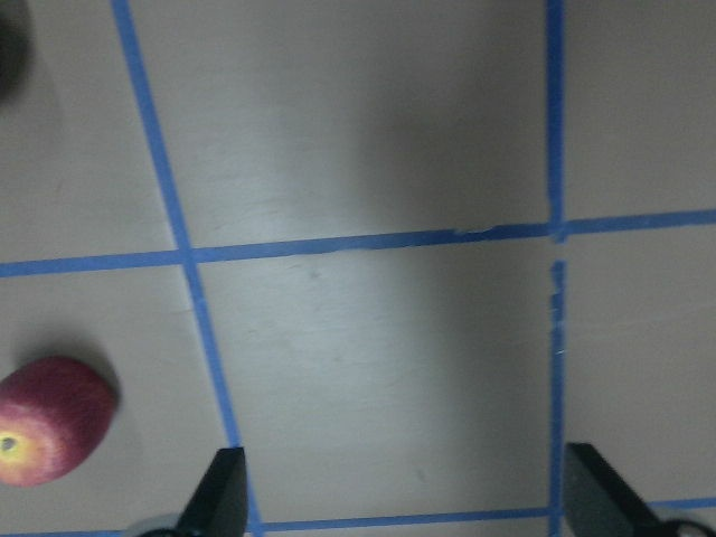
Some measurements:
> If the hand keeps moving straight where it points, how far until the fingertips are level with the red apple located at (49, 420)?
~154mm
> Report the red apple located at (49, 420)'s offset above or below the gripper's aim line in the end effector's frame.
53mm down
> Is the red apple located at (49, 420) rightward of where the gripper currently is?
no
